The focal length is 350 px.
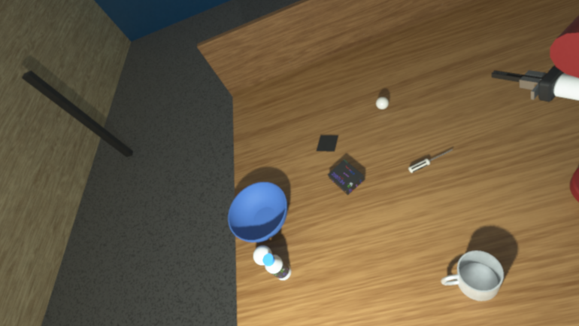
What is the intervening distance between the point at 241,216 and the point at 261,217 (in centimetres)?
6.2

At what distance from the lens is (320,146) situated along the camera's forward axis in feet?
3.850

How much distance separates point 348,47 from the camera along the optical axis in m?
1.373

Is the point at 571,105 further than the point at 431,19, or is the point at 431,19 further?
the point at 431,19

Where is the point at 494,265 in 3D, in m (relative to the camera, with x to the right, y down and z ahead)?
(0.447, 0.223, 0.776)

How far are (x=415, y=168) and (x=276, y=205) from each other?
1.403ft

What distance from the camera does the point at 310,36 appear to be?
4.316ft

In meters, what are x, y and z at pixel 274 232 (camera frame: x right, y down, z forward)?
(-0.043, 0.194, 0.999)

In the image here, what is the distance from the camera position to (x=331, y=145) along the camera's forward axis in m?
1.160

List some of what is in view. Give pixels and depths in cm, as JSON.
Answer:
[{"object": "box", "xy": [346, 177], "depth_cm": 104.7}, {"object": "tile", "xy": [327, 143], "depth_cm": 117.0}, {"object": "mug", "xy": [477, 275], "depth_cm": 81.5}, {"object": "ball", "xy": [260, 254], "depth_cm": 98.8}]

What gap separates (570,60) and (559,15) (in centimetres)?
71.3

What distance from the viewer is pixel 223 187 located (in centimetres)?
248.3

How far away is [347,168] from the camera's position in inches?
41.79

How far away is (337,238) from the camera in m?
0.988

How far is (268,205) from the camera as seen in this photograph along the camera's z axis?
1121 mm

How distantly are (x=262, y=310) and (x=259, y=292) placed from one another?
0.049m

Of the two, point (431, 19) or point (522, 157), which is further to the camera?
point (431, 19)
